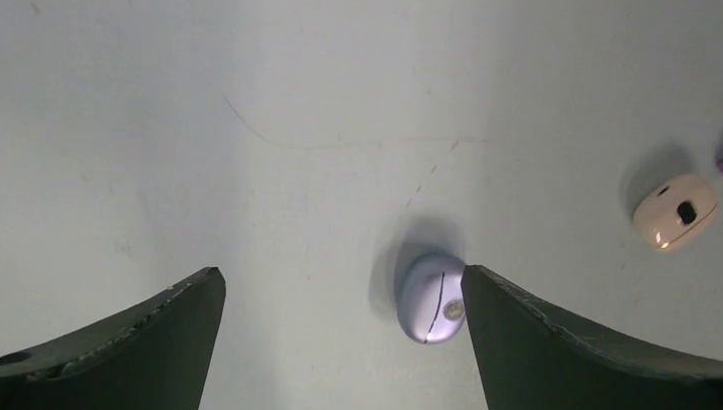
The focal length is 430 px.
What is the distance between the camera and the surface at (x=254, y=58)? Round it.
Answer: 23 cm
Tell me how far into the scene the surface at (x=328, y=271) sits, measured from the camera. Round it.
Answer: 28 cm
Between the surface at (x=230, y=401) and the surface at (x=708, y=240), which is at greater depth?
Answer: the surface at (x=708, y=240)
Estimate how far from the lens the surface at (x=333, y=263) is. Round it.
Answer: 28 cm
